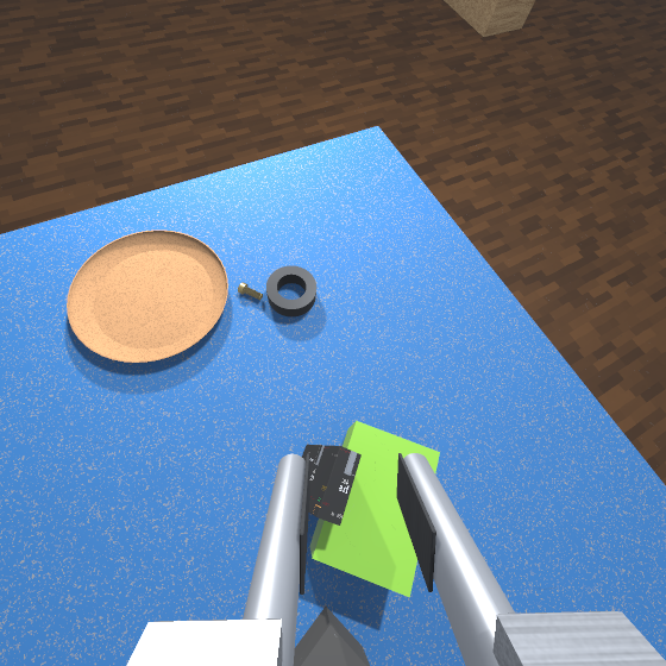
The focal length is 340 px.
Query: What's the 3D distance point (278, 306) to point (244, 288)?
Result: approximately 48 millimeters
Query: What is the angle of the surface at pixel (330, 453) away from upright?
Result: approximately 17°
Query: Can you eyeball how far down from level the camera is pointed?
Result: approximately 66°
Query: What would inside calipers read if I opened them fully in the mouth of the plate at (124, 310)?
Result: approximately 156 millimeters
